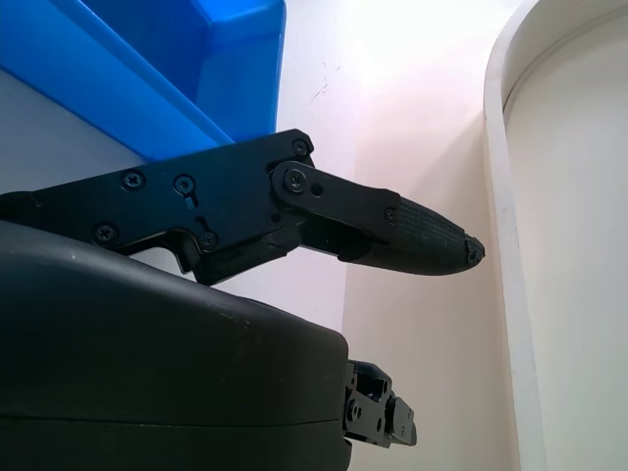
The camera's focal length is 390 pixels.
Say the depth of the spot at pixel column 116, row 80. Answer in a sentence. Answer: The distance between the lens and the spot at pixel column 116, row 80 is 181 mm.
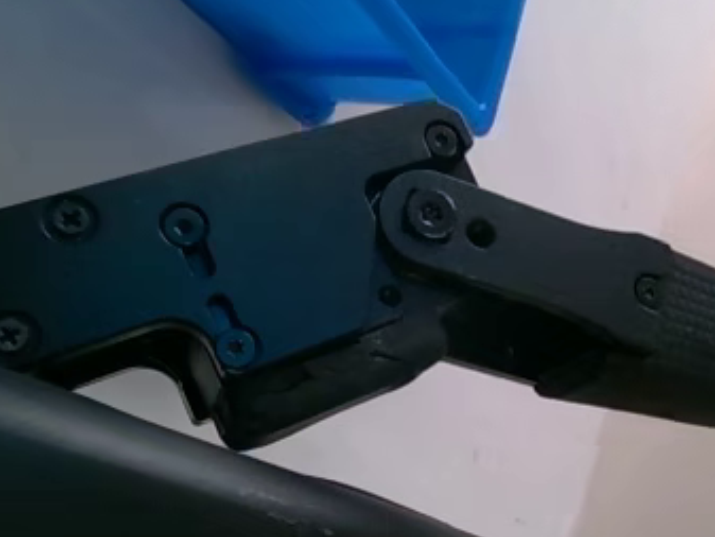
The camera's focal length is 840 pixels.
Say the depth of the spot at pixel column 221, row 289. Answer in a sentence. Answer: The distance between the lens and the spot at pixel column 221, row 289 is 82 mm.
